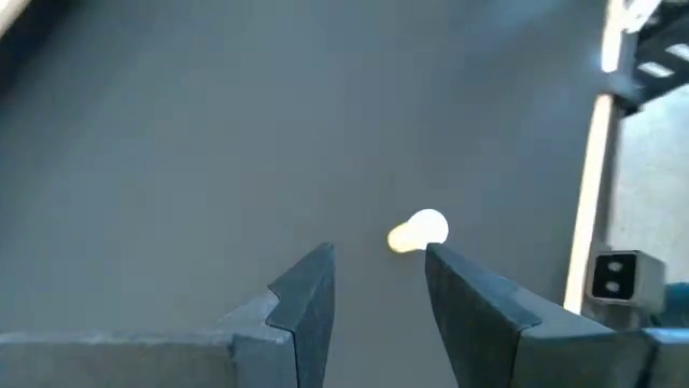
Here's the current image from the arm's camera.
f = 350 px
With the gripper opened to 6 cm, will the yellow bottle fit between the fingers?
Yep.
